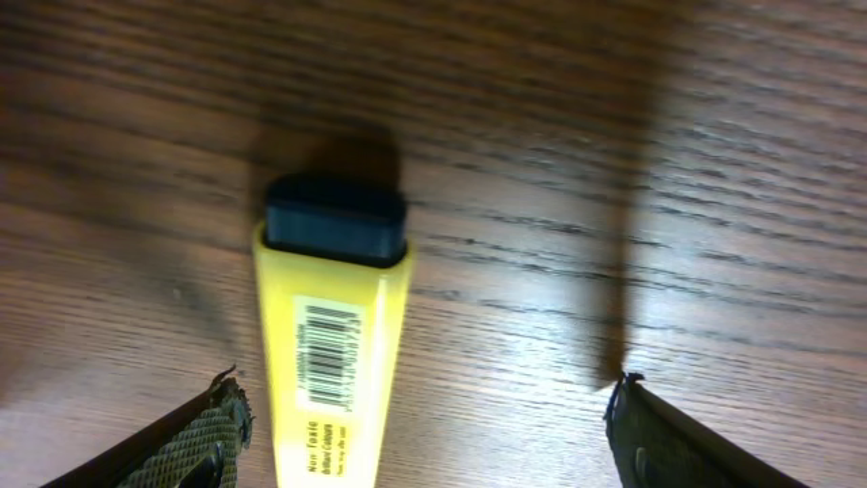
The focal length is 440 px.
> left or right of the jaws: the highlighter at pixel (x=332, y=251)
Left
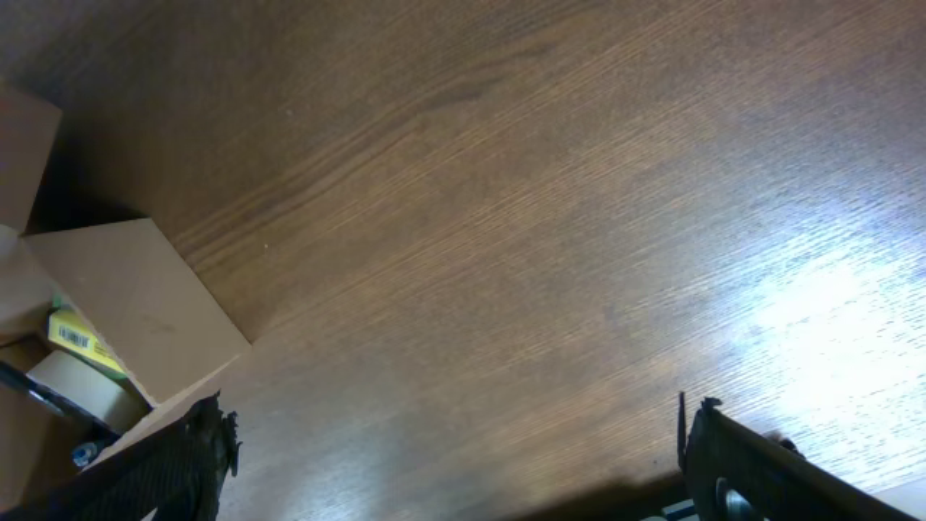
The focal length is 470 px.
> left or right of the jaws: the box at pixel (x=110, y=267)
Left
